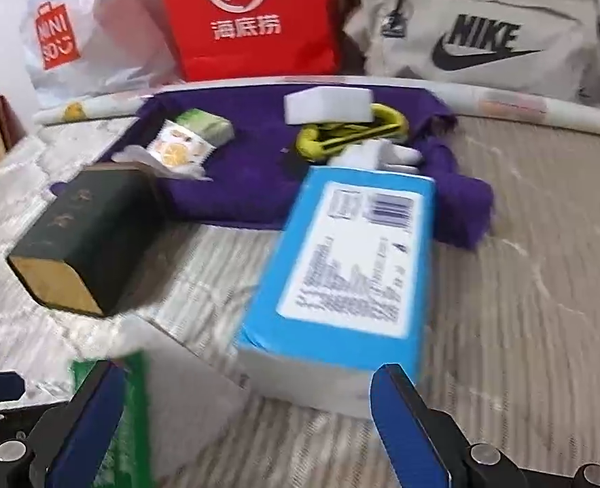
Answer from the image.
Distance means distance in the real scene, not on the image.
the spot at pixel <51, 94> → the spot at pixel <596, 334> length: 76.0 cm
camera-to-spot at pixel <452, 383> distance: 23.1 cm
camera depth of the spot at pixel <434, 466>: 7.5 cm
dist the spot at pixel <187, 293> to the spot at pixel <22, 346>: 14.5 cm
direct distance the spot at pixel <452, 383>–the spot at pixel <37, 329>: 30.7 cm
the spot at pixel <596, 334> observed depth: 24.0 cm
